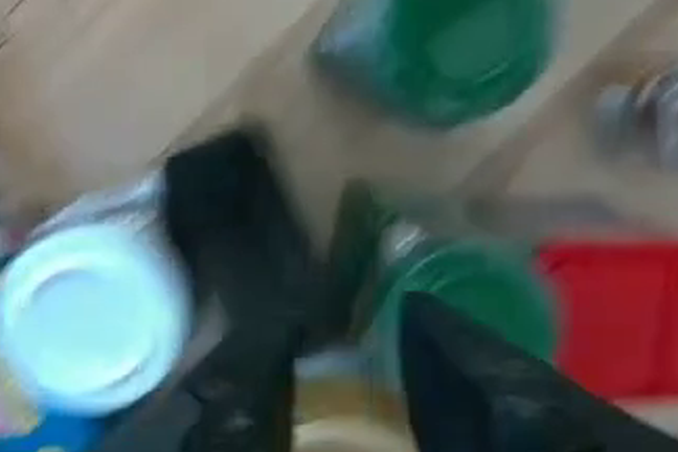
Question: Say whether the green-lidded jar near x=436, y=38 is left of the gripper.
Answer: Nope.

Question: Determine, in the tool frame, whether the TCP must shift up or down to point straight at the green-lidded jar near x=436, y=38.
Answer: Up.

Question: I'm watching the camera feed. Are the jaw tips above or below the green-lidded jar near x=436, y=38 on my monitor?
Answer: Below.

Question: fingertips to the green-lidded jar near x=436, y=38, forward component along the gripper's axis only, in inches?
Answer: 2.3 in.

